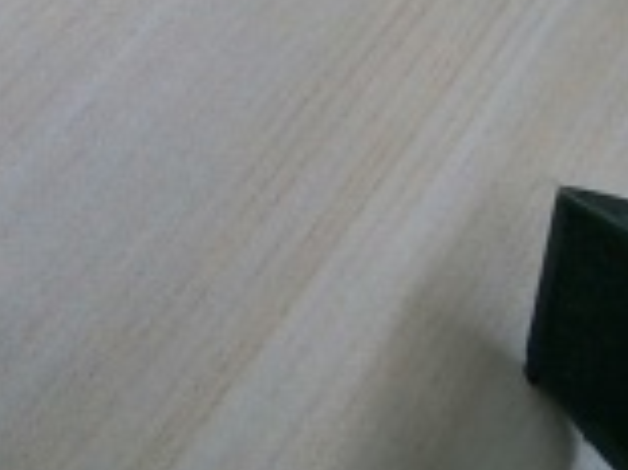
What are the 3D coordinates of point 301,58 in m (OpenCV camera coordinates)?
(-0.002, -0.025, 0.124)

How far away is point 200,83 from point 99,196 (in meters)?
0.022

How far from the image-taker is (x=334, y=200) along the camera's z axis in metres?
0.116

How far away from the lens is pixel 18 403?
9.7 centimetres

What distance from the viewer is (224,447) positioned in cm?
10.1

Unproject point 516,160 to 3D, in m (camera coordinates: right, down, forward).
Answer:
(0.026, -0.010, 0.124)

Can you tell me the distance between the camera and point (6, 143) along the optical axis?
0.359 ft

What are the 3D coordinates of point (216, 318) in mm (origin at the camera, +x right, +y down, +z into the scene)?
(-12, 10, 106)

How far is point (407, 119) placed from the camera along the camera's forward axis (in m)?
0.124

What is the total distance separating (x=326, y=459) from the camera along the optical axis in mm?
103

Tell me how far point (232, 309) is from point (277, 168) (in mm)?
21

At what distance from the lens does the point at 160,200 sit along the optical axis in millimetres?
111

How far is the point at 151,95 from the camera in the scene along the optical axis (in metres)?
0.117

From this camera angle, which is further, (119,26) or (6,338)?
(119,26)

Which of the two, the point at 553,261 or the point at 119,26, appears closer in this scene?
the point at 553,261

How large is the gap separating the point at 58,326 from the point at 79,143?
0.025 meters

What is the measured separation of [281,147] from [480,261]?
2.8 cm

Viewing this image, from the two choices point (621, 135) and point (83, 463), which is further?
point (621, 135)

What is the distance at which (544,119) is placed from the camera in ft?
0.420

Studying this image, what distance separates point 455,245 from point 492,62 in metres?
0.029
